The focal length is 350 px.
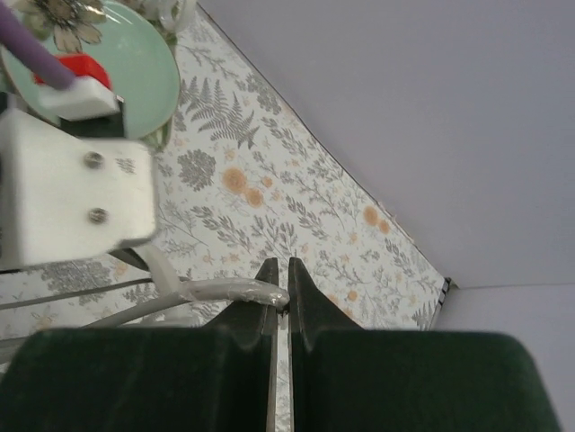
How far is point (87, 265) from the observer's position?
0.413m

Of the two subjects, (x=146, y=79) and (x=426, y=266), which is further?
(x=426, y=266)

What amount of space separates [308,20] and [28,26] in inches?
14.04

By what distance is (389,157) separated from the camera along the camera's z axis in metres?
0.631

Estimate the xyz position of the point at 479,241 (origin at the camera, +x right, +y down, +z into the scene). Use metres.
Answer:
(0.369, 0.042, 0.675)

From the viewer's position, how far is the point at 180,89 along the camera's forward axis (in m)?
0.491

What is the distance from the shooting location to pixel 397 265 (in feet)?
2.331

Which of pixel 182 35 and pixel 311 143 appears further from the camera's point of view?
pixel 311 143

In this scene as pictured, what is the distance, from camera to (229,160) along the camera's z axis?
54.4 centimetres

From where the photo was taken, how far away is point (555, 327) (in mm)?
608

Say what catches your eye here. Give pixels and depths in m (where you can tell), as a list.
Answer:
- tabletop [296, 217]: 0.595 m
- cord [225, 290]

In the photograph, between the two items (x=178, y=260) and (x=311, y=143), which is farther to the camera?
(x=311, y=143)

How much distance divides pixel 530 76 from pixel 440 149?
16.1 cm

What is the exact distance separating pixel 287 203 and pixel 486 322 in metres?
0.479

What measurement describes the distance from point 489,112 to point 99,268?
55.2 cm

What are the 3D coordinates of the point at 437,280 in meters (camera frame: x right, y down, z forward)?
(0.332, 0.133, 0.776)

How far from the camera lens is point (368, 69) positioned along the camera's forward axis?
528 mm

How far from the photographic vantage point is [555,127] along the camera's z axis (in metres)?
0.459
